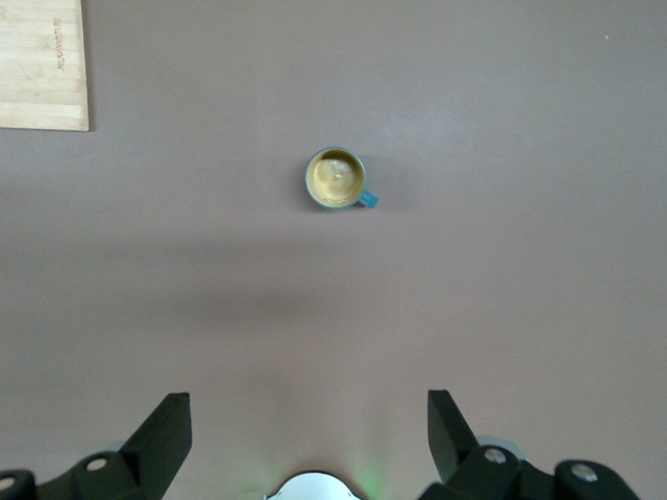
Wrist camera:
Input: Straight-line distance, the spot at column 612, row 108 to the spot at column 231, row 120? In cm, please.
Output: Estimated: 57.3 centimetres.
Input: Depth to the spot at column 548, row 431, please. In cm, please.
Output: 69.8 centimetres.
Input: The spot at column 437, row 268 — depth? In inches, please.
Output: It's 25.6 inches away.
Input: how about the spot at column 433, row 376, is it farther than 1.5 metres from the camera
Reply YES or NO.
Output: NO
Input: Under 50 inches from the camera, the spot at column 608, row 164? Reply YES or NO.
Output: YES
